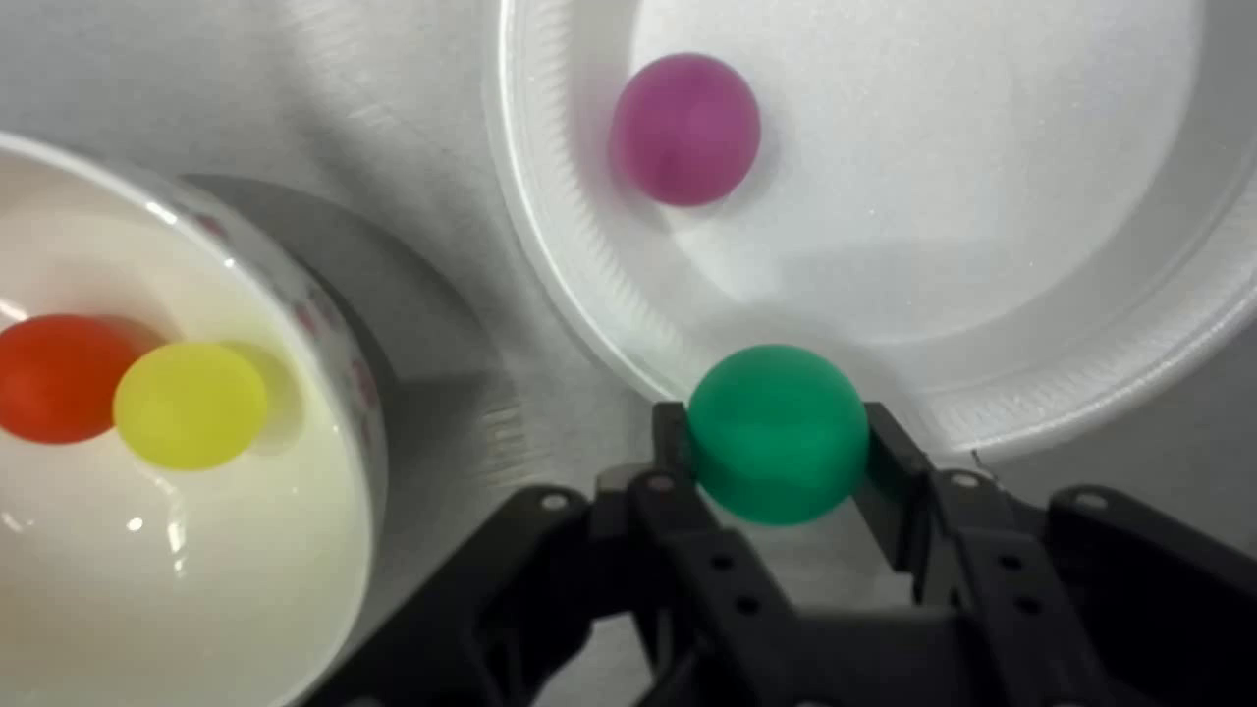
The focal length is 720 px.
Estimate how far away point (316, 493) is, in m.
0.24
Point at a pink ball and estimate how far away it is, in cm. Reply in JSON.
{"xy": [685, 129], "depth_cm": 18.8}
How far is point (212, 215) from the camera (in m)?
0.17
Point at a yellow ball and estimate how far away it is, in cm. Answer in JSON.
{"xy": [191, 405], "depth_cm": 21.1}
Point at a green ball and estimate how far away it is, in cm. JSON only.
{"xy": [776, 438], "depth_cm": 14.7}
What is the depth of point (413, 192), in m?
0.23
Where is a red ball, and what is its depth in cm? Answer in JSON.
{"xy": [60, 378], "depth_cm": 20.9}
